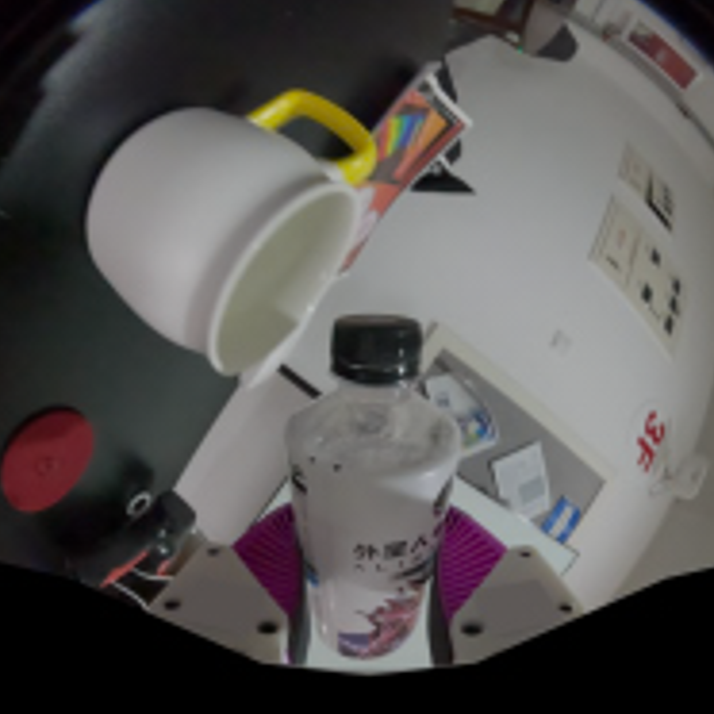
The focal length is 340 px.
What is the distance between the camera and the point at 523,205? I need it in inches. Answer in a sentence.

The camera sees the point at 523,205 at a depth of 47.6 inches.

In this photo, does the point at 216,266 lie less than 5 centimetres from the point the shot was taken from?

Nope.

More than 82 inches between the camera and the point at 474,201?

Nope.

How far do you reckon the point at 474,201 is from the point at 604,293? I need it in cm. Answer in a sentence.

The distance separating the point at 474,201 and the point at 604,293 is roughly 71.5 centimetres.

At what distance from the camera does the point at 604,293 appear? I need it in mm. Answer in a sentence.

From the lens, the point at 604,293 is about 1175 millimetres away.

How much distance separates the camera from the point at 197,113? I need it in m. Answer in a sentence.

Relative to the camera, the point at 197,113 sits at a depth of 0.086 metres.

